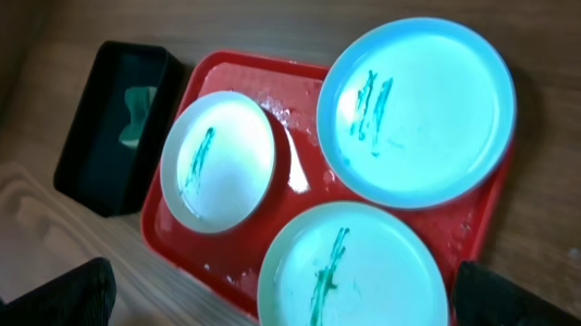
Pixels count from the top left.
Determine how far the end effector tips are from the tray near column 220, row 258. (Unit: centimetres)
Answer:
That's about 37.3 cm.
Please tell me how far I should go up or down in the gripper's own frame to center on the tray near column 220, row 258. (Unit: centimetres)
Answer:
In the gripper frame, the vertical correction needed to align with the tray near column 220, row 258 is 24.1 cm down.
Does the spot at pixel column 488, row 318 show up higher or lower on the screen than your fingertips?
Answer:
The spot at pixel column 488, row 318 is lower in the picture.
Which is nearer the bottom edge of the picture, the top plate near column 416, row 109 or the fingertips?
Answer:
The fingertips are nearer the bottom of the picture than the top plate near column 416, row 109.
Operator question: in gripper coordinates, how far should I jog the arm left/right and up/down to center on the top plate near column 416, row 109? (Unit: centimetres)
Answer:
Shift 13.0 cm to the right and 4.1 cm down.
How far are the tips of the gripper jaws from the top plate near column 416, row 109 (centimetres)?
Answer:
That's about 29.8 cm.
